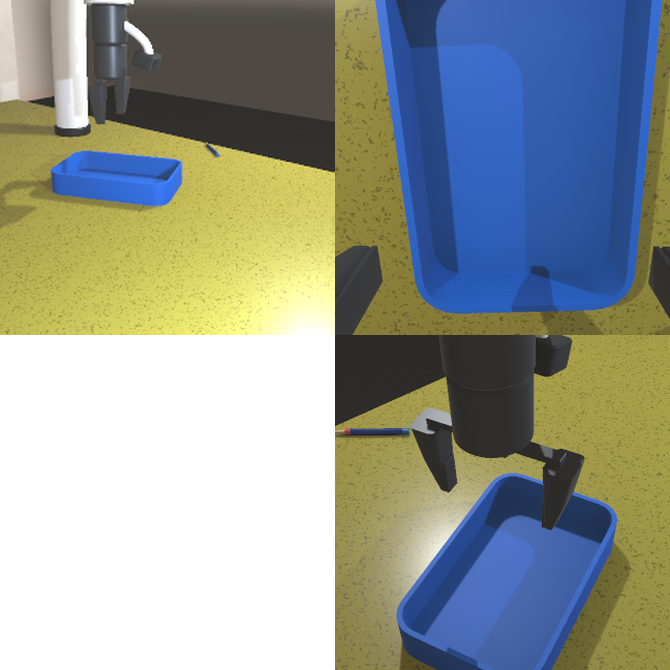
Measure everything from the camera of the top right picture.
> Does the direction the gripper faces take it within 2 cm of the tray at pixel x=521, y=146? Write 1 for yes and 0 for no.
1
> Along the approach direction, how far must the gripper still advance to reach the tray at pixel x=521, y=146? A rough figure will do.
5 in
